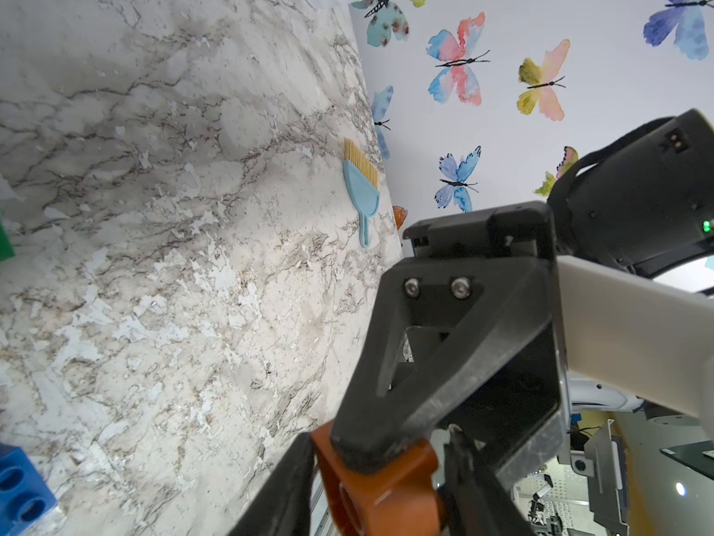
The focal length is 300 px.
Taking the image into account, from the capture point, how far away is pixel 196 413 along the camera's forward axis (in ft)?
0.730

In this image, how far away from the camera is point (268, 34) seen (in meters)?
0.356

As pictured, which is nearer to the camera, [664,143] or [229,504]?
[664,143]

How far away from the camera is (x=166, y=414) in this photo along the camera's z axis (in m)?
0.205

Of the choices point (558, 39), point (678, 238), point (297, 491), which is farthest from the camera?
point (558, 39)

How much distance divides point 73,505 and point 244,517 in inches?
6.65

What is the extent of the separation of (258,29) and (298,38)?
91mm

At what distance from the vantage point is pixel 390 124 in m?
0.683

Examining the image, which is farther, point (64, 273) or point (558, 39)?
point (558, 39)

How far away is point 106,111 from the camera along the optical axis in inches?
7.84

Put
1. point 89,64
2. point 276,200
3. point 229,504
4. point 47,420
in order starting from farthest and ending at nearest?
point 276,200, point 229,504, point 89,64, point 47,420

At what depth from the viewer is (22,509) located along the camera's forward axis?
13.1 centimetres

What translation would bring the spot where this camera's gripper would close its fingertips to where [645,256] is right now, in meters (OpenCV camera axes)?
(0.119, -0.057, 0.028)

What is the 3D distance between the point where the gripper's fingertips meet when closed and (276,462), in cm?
23.7

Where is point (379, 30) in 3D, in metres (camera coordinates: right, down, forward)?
(0.050, -0.463, 0.632)

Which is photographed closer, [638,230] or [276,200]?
[638,230]

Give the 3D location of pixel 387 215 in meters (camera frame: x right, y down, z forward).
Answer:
(0.069, -0.105, 0.648)

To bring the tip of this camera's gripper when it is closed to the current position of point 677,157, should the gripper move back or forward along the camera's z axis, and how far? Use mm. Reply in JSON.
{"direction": "forward", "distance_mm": 18}

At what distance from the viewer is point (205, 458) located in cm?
22.4

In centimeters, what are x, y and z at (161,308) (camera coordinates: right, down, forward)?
(-13.1, 2.6, 21.2)

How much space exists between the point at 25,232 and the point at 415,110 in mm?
653

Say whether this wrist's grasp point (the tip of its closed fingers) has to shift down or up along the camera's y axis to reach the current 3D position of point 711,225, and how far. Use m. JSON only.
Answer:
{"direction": "up", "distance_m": 0.068}

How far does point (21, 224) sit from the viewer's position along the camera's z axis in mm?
159

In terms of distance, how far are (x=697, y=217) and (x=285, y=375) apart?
310 mm

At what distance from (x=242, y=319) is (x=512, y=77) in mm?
630

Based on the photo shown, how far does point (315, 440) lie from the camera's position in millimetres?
87

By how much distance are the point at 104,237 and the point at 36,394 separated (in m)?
0.081
